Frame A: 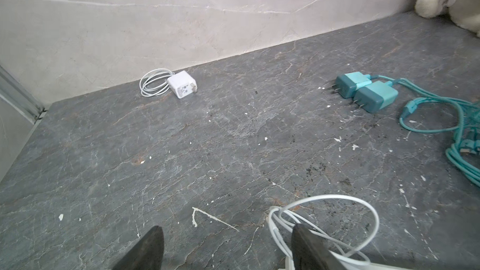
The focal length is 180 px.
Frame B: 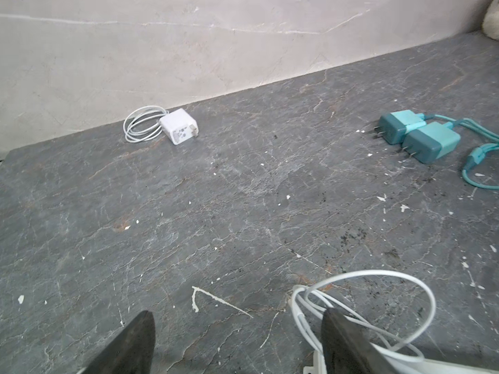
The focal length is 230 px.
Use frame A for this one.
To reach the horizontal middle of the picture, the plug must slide left.
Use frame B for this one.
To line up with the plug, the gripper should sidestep right.
